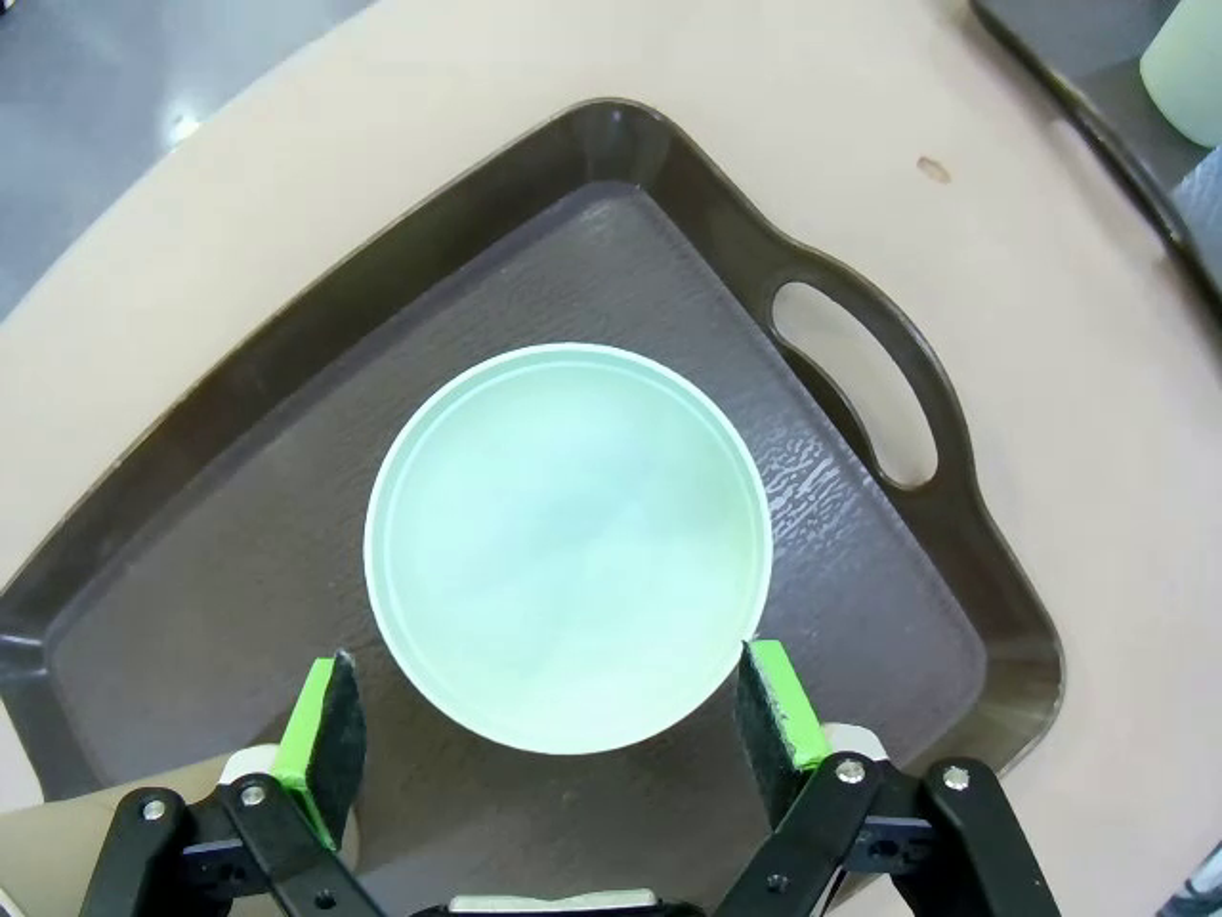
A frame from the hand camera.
the mint bowl at pixel [568, 545] span across: 11.3 centimetres
